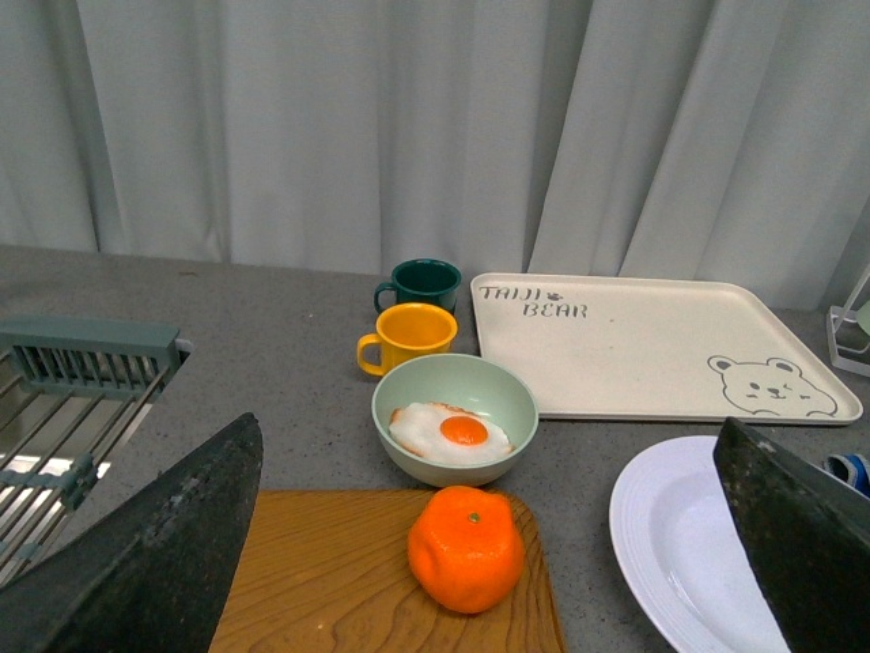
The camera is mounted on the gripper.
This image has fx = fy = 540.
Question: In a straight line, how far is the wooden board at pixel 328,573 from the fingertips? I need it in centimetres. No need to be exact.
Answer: about 30cm

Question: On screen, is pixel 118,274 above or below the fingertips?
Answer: above

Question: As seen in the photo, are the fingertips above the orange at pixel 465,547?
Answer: yes

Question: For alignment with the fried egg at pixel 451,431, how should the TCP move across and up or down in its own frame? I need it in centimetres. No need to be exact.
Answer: right by 1cm, down by 23cm

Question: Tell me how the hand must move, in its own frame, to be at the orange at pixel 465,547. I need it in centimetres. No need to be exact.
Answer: right by 1cm, down by 20cm, forward by 13cm

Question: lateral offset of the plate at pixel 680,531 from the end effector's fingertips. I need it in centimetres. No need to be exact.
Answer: right by 18cm

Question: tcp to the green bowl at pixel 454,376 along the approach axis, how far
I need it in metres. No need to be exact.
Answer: about 0.33m

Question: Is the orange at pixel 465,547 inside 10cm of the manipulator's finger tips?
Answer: no

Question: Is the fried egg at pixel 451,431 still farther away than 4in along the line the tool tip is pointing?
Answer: yes

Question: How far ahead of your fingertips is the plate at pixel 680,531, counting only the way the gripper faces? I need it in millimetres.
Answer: about 198mm

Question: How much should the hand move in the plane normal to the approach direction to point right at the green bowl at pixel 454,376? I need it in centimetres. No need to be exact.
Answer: right by 1cm, down by 21cm

